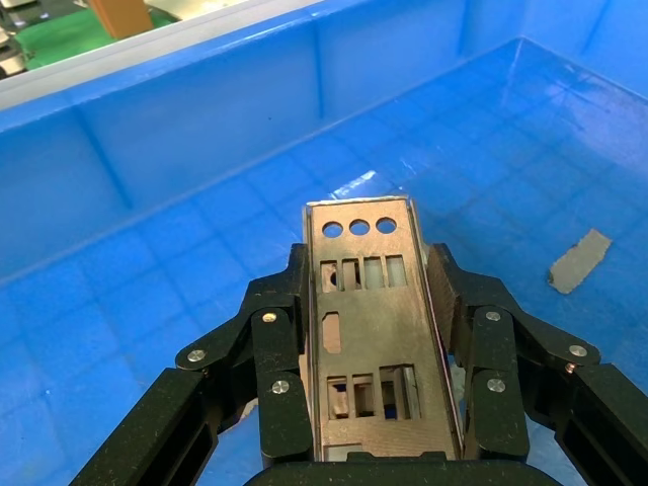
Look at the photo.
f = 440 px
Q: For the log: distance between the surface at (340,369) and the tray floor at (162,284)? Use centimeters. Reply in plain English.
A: I get 11.0 centimeters.
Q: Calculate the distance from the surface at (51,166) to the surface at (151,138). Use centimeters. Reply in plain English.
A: Roughly 4.5 centimeters in a straight line.
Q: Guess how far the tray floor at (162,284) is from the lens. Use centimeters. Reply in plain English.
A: Looks like 21.3 centimeters.
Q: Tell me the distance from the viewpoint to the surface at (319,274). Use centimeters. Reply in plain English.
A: It's roughly 16.8 centimeters from the lens.
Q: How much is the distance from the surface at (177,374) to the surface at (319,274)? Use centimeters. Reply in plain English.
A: About 7.7 centimeters.
